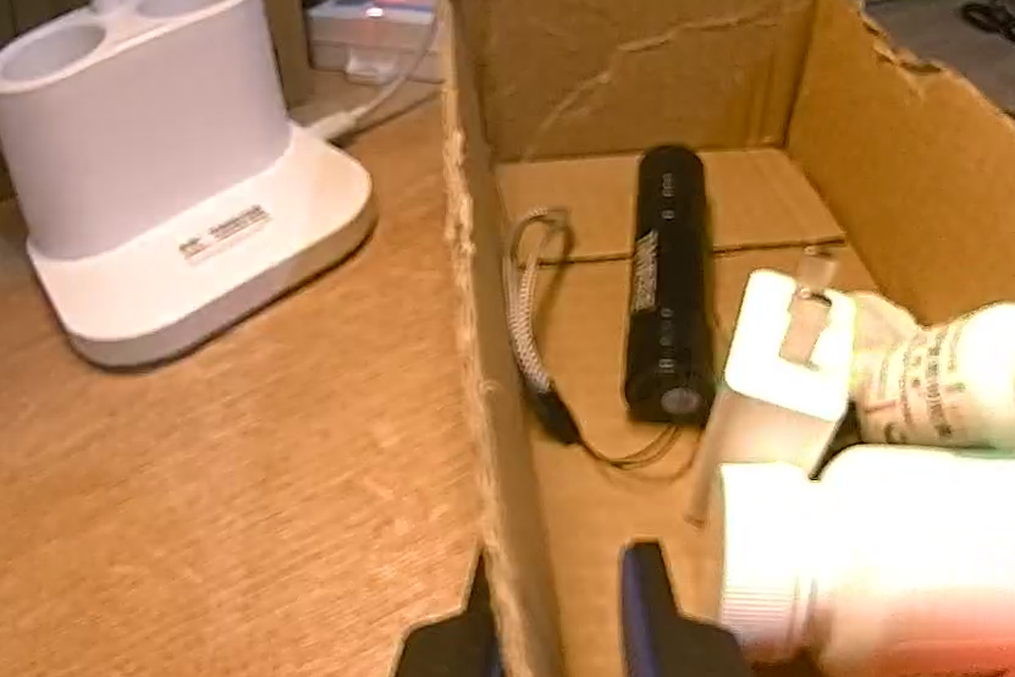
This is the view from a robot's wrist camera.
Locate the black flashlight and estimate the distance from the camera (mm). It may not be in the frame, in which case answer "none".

column 666, row 279, 174 mm

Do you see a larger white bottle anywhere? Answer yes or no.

yes

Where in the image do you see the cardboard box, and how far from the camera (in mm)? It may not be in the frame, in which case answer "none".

column 970, row 176, 161 mm

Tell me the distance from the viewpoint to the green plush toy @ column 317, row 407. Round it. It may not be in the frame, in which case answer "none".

none

